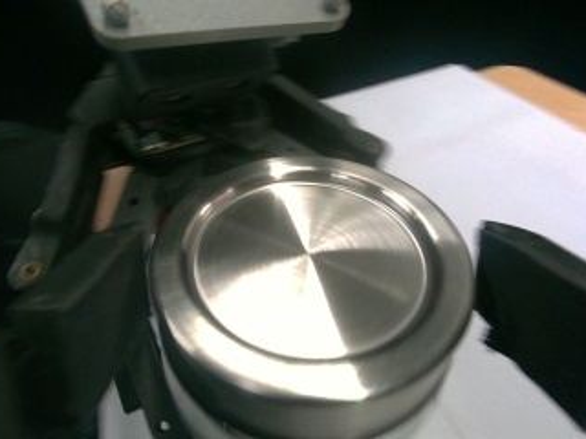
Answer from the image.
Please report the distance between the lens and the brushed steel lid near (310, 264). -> about 3.2 in
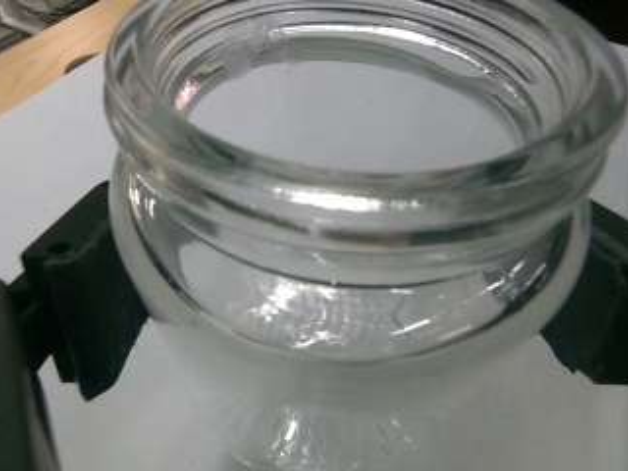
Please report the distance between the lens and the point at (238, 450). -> about 6.5 in
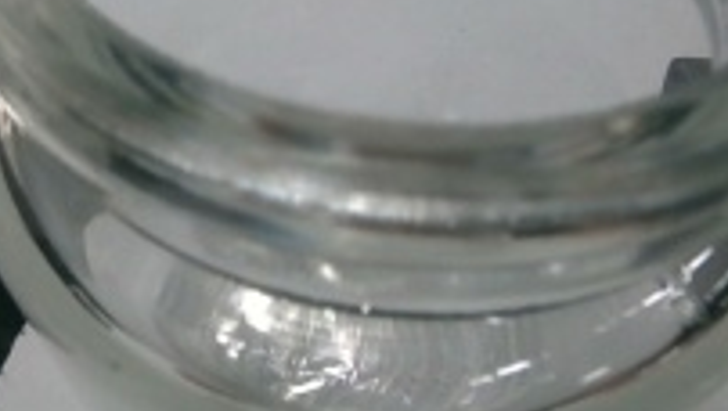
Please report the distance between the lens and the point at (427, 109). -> about 6.9 in
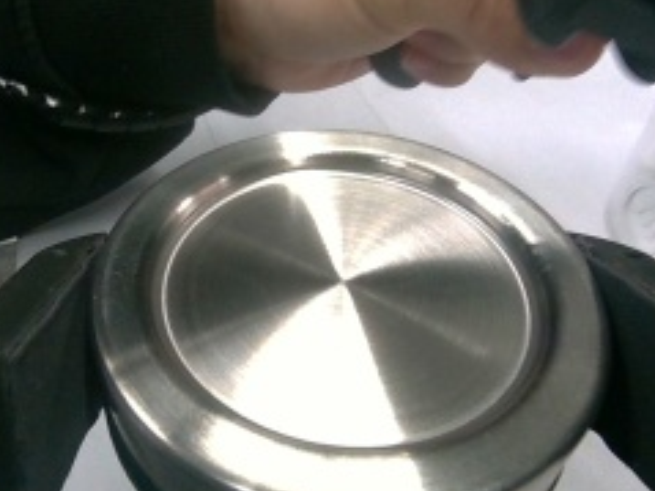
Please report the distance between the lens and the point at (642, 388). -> about 3.0 in
